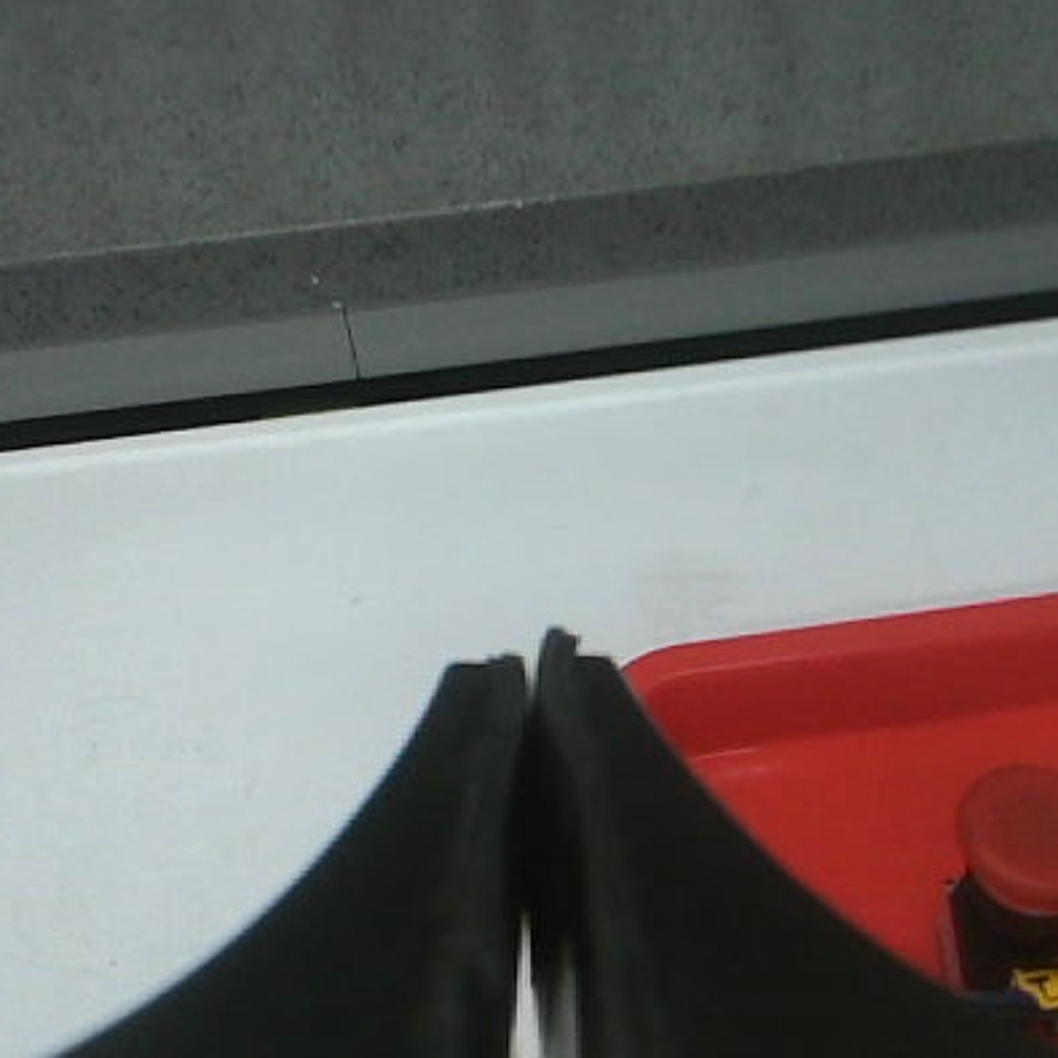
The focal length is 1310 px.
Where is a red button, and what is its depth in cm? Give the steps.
Pixel: (1040, 837)
Edge pixels: (1040, 767), (1040, 914)
Apparent span = 914 - 767 = 147 px
Physical span ~ 3.8 cm
Distance from the camera = focal length * physical span / apparent span = 1310 * 3.8 / 147 = 33.9 cm
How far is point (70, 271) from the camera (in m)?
0.54
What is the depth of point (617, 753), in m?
0.10
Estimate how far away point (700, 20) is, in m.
0.65
